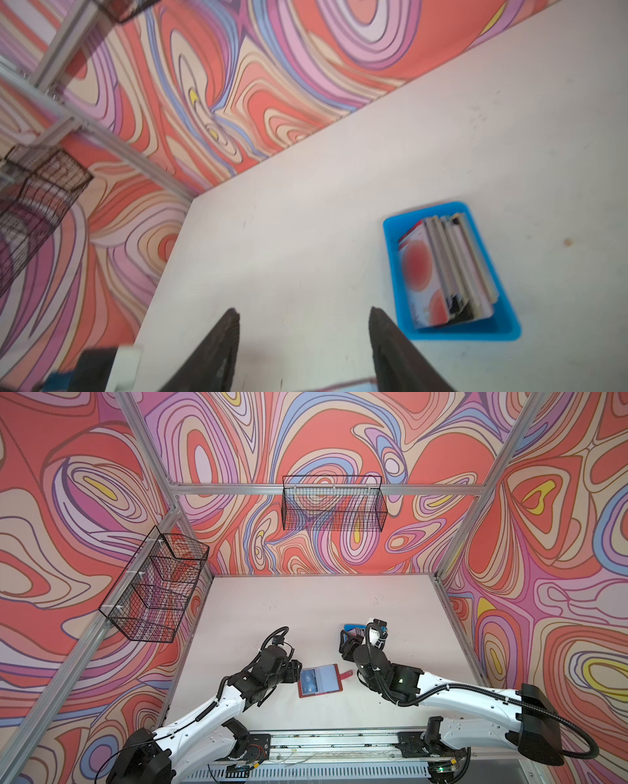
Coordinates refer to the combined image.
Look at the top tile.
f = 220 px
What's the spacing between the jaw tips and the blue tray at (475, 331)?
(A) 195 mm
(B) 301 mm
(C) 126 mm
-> (A)
